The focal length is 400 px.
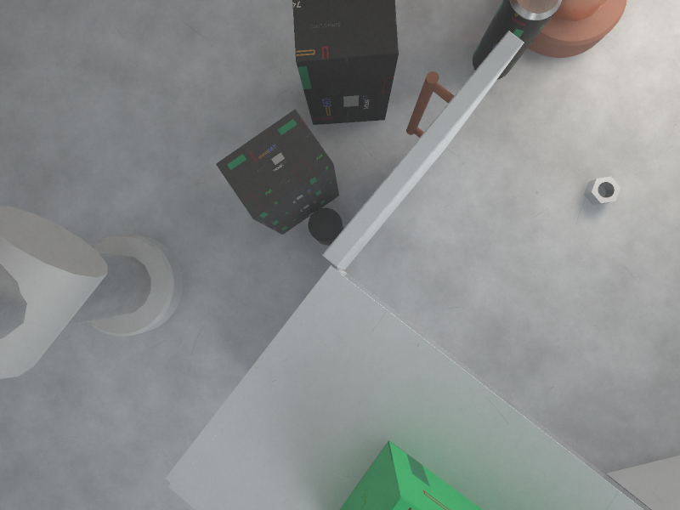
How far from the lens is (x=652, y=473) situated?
1.570 feet

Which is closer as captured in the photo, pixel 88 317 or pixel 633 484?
pixel 88 317

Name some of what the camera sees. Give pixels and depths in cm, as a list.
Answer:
- cylinder [325,225]: 46.6 cm
- can [518,22]: 41.0 cm
- nut [609,188]: 51.0 cm
- box [281,174]: 37.3 cm

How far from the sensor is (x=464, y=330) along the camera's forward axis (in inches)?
20.32

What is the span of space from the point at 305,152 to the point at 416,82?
249 millimetres

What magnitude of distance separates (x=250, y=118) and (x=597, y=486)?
0.527 metres

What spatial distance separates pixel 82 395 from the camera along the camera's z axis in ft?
1.736

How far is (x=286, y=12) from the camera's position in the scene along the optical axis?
1.782 feet

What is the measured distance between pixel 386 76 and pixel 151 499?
23.51 inches

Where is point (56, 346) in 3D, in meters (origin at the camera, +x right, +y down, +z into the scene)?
(-0.382, 0.123, 0.533)

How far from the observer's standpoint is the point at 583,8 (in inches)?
18.51

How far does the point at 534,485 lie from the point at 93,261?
1.305 ft

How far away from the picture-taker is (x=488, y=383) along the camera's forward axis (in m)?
0.503

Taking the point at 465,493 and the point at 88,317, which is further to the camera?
the point at 88,317

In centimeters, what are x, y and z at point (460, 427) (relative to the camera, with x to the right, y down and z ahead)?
(8.2, 11.7, 26.8)

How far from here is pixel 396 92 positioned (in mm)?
533

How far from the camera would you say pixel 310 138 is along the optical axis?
14.70 inches

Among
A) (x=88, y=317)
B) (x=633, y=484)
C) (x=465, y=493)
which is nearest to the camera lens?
(x=465, y=493)
